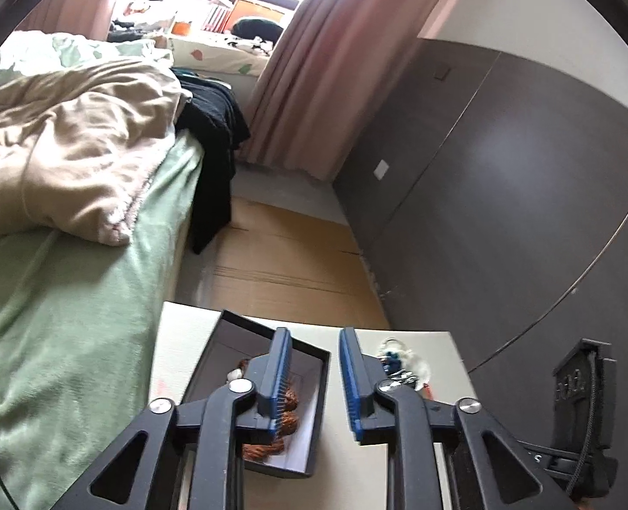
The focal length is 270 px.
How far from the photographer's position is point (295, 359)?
235mm

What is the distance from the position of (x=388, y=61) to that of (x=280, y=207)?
100.5 centimetres

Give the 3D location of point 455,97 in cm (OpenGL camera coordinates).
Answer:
(58.8, 66.6, -86.3)

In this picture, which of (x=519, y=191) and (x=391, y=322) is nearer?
(x=519, y=191)

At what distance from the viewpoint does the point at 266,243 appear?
1076mm

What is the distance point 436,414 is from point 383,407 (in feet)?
0.054

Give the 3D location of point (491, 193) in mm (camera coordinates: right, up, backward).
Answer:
(567, 203, -703)

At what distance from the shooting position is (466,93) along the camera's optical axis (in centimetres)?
80.8

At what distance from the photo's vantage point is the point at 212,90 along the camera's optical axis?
80.5 cm

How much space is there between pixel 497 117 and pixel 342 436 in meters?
1.018

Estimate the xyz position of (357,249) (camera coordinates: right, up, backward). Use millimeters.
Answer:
(221, 28, -1335)

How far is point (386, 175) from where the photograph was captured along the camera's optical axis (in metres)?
1.235

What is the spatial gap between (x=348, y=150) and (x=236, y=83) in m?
0.787

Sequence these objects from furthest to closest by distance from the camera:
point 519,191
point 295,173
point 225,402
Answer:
point 295,173 → point 519,191 → point 225,402

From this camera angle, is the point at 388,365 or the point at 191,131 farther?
the point at 191,131

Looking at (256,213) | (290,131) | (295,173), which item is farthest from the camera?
(295,173)

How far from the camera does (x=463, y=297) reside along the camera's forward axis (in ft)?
2.440

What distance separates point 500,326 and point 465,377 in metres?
0.379

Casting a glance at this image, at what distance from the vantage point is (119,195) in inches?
10.44

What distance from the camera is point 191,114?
529 millimetres

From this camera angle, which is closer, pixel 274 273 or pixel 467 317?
pixel 467 317

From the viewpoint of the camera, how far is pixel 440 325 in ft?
2.633

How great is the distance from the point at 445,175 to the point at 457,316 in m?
0.521
